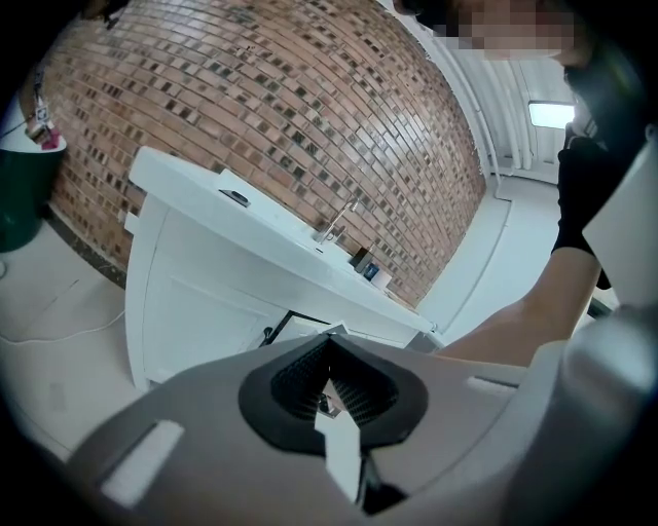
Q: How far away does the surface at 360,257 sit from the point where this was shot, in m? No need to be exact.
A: 0.83 m
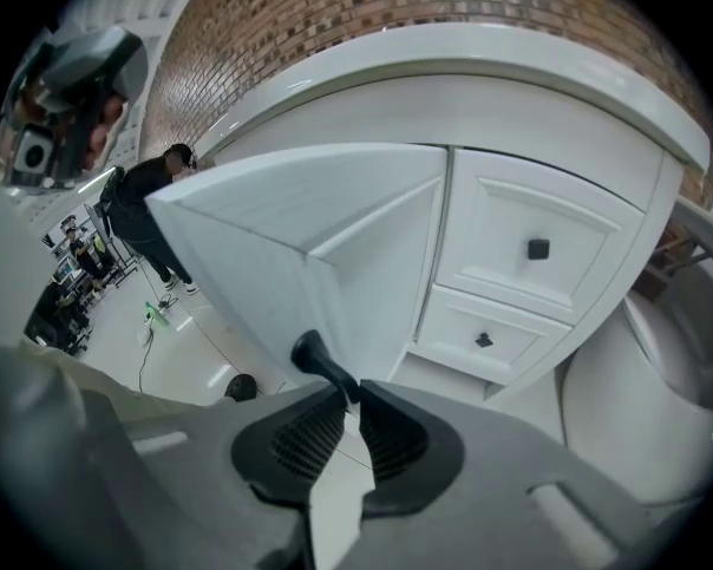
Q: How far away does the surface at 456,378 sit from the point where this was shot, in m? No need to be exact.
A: 0.55 m
